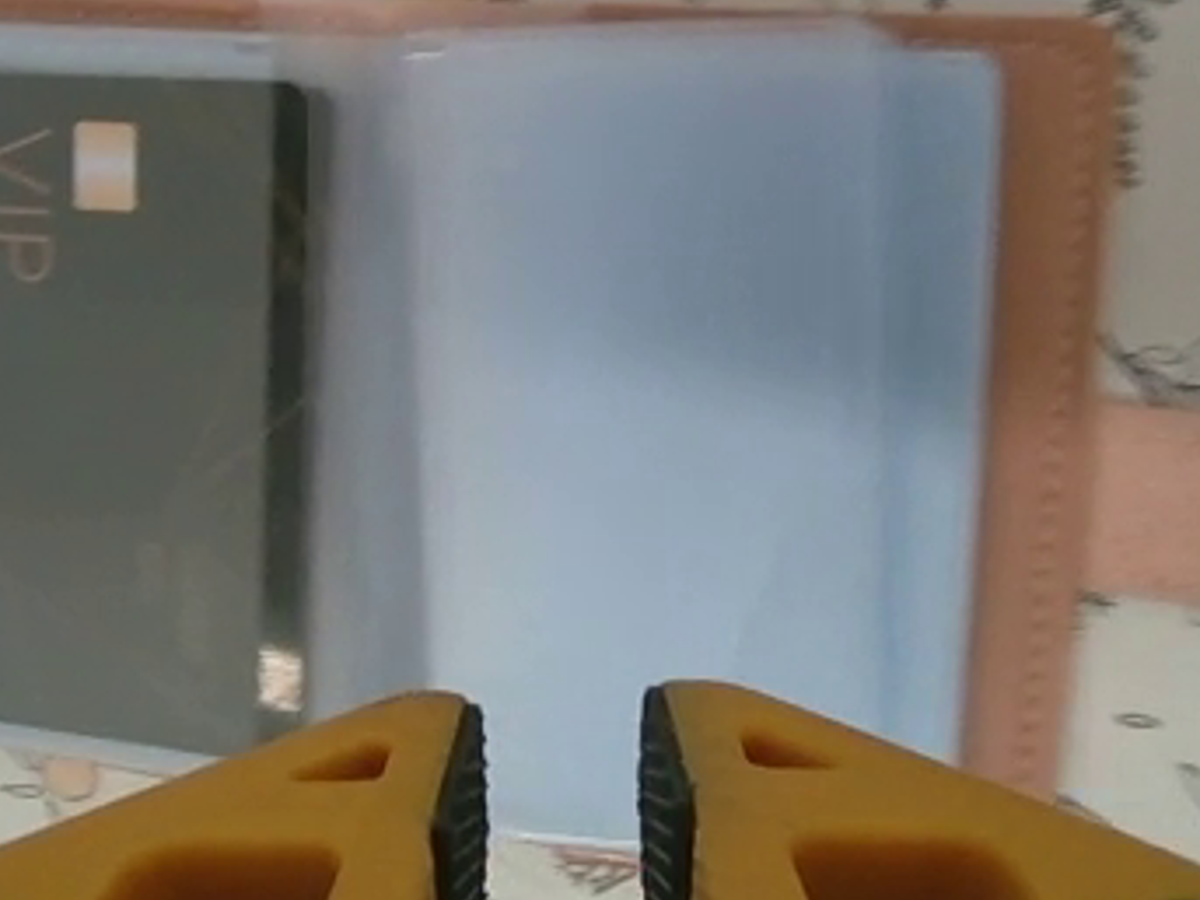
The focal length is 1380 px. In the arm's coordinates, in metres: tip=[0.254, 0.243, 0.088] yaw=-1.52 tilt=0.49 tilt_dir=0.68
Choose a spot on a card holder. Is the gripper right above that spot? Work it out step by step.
Card holder: pixel (484, 432)
Going straight down, the gripper lands at: (739, 508)
Error right in the picture ≈ -0.031 m
Error up in the picture ≈ 0.008 m
Picture right, in the arm's axes = (cos(yaw), sin(yaw)) = (cos(-1.52), sin(-1.52)) = (0.051, -0.999)
Picture up, in the arm's axes = (-sin(yaw), cos(yaw)) = (0.999, 0.051)
Move = error right × picture right + error up × picture up = -0.031 × (0.051, -0.999) + 0.008 × (0.999, 0.051) = (0.006, 0.031) m
New position = tip + move = (0.254, 0.243) + (0.006, 0.031) = (0.260, 0.274) m
Distance to move = √(0.006² + 0.031²) = 0.032 m
Lined up (within 0.02 m)? 0.032 ≥ 0.02, so no
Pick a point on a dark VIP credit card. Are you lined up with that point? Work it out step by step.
Dark VIP credit card: pixel (117, 414)
Going straight down, the gripper lands at: (739, 508)
Error right in the picture ≈ -0.080 m
Error up in the picture ≈ 0.008 m
Picture right, in the arm's axes = (cos(yaw), sin(yaw)) = (cos(-1.52), sin(-1.52)) = (0.051, -0.999)
Picture up, in the arm's axes = (-sin(yaw), cos(yaw)) = (0.999, 0.051)
Move = error right × picture right + error up × picture up = -0.080 × (0.051, -0.999) + 0.008 × (0.999, 0.051) = (0.004, 0.080) m
New position = tip + move = (0.254, 0.243) + (0.004, 0.080) = (0.258, 0.323) m
Distance to move = √(0.004² + 0.080²) = 0.080 m
Lined up (within 0.02 m)? 0.080 ≥ 0.02, so no
